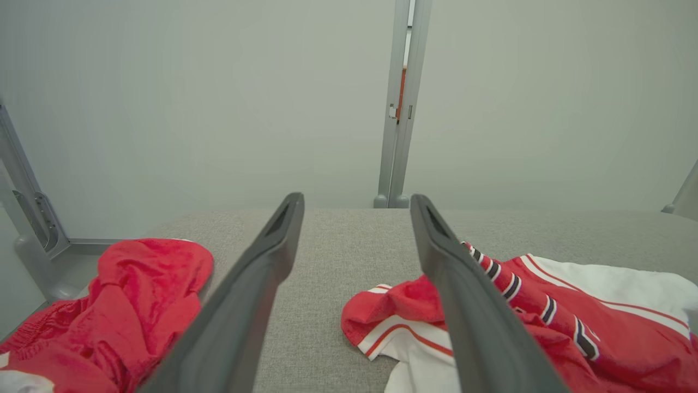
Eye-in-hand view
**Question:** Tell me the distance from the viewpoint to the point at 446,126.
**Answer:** 28 in

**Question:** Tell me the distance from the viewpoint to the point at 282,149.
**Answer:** 28 in

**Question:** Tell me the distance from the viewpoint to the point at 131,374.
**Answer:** 7 in

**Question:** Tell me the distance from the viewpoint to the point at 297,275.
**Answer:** 12 in

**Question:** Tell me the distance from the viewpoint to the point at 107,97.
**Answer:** 25 in

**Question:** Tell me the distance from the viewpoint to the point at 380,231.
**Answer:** 16 in

